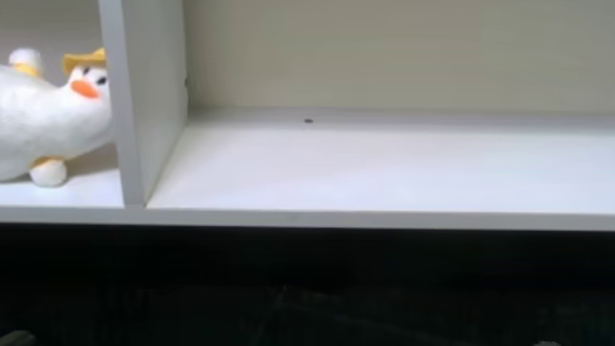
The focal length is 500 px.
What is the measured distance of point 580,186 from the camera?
36.0 cm

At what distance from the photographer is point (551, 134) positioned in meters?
0.45

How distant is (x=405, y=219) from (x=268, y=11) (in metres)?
0.24

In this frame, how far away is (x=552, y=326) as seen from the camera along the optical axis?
34.4 centimetres

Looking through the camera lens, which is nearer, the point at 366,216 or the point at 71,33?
the point at 366,216

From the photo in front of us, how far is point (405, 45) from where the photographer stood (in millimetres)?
469

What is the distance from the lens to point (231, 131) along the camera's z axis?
1.430ft

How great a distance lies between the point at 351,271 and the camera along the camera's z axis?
15.23 inches

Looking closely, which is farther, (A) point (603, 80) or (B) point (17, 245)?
(A) point (603, 80)

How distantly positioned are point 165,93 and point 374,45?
0.655 feet

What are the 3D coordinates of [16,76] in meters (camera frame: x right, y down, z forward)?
(-0.198, -0.066, 0.333)

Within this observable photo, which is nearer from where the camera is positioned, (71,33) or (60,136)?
(60,136)

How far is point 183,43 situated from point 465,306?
1.058 feet

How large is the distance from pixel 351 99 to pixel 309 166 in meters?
0.13

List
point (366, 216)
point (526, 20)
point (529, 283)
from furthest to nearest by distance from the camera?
point (526, 20)
point (529, 283)
point (366, 216)

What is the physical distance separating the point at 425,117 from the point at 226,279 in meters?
0.24

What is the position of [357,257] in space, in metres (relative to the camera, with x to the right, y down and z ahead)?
(0.039, 0.068, 0.401)

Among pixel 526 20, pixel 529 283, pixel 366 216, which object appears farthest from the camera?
pixel 526 20

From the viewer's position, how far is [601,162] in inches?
15.69

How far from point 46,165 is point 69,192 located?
0.088ft

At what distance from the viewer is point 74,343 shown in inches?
12.32

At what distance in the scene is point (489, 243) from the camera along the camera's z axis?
41.4 centimetres

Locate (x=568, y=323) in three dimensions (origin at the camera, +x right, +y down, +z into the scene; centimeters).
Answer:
(17.8, 10.3, 34.5)
